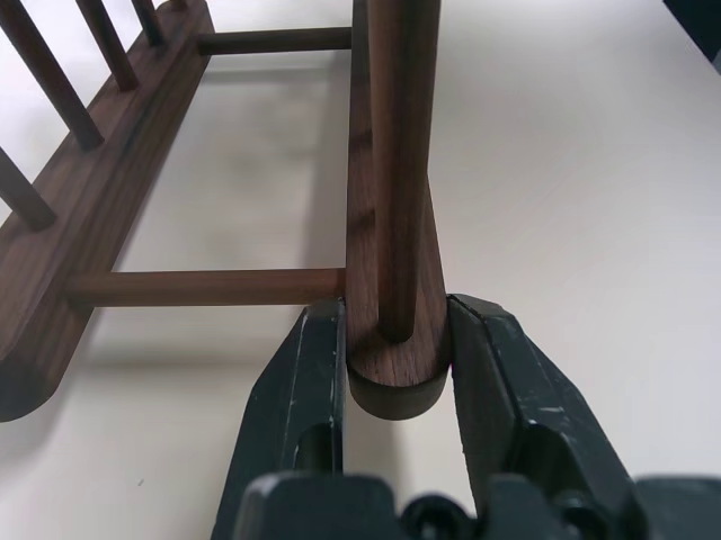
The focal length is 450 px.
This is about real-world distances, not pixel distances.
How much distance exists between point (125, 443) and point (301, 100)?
15.3 cm

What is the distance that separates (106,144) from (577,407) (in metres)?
0.155

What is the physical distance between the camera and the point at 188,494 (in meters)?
0.107

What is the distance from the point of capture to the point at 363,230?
0.108 meters

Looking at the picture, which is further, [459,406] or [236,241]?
[236,241]

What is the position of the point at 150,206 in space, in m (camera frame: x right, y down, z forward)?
(-0.080, -0.026, 0.169)

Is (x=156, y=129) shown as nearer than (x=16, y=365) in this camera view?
No

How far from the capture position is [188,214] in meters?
0.166

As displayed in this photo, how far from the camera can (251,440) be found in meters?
0.062

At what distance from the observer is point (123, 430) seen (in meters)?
0.117

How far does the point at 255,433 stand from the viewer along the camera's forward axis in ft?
0.207

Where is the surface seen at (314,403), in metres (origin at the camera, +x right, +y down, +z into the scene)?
(-0.007, 0.019, 0.066)

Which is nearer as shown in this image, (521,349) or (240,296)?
(521,349)

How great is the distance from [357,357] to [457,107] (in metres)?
0.140

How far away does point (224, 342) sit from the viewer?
0.132 meters

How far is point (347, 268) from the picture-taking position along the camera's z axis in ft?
0.335

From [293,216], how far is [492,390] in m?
0.109

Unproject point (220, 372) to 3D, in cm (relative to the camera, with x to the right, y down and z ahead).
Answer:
(-4.0, 2.8, 12.6)

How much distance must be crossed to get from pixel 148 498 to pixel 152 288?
2.07 inches

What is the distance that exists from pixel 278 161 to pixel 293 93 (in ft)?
0.146

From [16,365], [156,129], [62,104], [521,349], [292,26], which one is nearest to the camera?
[521,349]

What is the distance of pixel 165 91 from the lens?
17.7 cm

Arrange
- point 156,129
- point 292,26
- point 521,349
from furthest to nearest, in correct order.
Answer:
point 292,26, point 156,129, point 521,349
